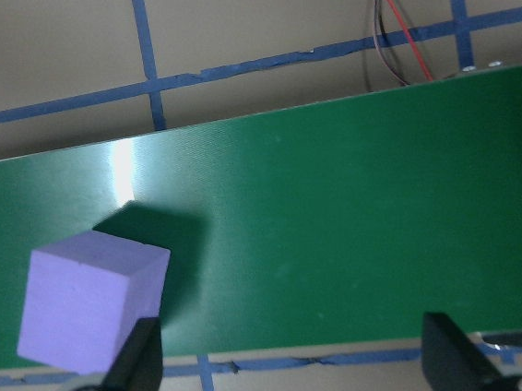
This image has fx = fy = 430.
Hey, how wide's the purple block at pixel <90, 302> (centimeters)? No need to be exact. About 8 cm
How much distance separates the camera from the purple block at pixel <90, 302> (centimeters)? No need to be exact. About 24 cm
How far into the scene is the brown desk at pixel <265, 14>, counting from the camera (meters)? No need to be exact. About 0.33 m
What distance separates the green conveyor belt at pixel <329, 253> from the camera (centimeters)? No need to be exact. About 26 cm
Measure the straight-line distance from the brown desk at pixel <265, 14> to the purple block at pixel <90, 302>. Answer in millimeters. About 234 mm
